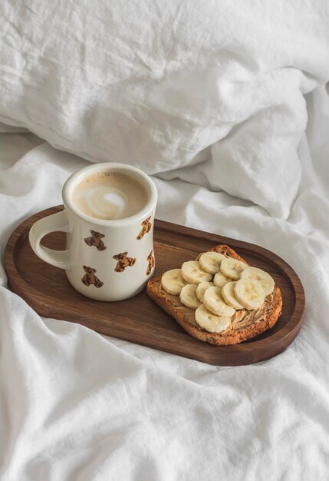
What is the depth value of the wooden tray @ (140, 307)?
996 mm from the camera.
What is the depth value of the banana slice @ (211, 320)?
953 mm from the camera.
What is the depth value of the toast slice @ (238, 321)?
964 mm from the camera.
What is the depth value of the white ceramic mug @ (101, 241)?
957 mm from the camera.
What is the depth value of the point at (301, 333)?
992 mm from the camera.
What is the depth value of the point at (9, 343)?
950 mm from the camera.
